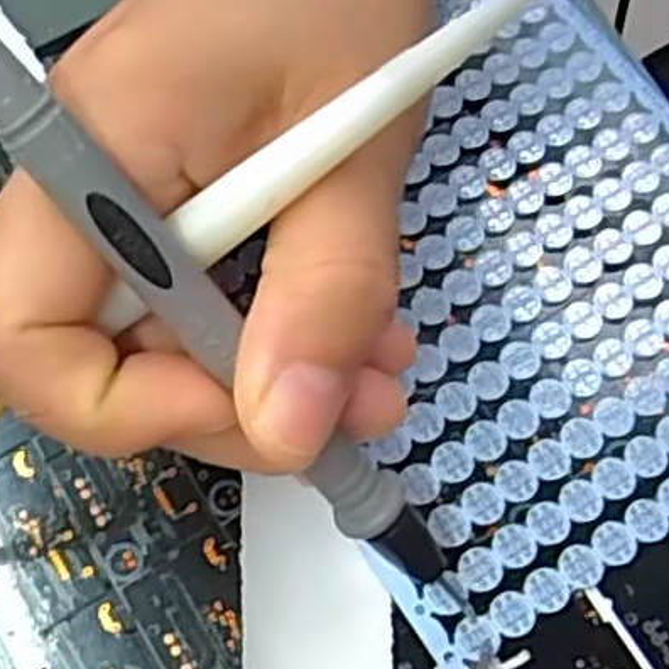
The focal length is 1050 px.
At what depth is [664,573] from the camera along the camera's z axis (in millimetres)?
207

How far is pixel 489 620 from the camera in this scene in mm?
203

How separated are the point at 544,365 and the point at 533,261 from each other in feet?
0.08

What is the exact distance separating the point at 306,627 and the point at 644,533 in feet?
0.23

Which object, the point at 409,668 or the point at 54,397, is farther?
the point at 409,668

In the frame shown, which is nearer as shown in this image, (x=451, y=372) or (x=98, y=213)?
(x=98, y=213)

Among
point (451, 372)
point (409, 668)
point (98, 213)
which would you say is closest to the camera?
point (98, 213)

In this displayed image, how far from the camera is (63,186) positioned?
0.14 m

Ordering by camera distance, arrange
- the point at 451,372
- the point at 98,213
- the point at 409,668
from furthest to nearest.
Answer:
the point at 451,372 → the point at 409,668 → the point at 98,213

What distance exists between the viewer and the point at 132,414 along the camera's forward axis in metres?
0.16

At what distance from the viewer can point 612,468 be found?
215mm

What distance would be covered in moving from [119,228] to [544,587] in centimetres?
11.2

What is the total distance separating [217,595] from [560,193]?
118 millimetres

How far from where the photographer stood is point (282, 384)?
15.6cm

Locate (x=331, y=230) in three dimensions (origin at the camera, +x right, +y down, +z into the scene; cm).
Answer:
(0.0, -1.6, 16.0)

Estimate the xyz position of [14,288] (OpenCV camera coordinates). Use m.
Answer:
(-0.045, -0.007, 0.147)

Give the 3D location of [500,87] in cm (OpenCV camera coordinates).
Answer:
(3.9, -5.9, 25.2)

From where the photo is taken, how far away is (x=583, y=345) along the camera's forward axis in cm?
22.6

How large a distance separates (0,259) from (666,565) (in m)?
0.14

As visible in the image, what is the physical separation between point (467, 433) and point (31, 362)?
100mm

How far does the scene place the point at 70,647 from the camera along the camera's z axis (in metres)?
0.20

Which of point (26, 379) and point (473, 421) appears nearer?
point (26, 379)

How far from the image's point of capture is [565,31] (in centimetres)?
25.8
